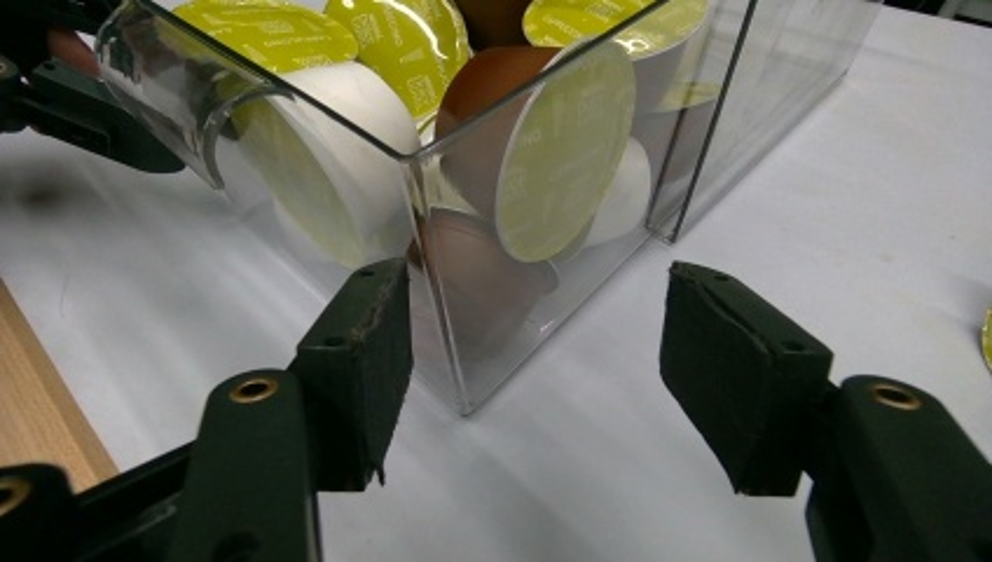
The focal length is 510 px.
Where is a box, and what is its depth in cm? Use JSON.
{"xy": [593, 134], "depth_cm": 12.0}
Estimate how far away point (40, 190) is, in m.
0.23
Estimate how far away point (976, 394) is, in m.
0.16
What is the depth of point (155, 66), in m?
0.12
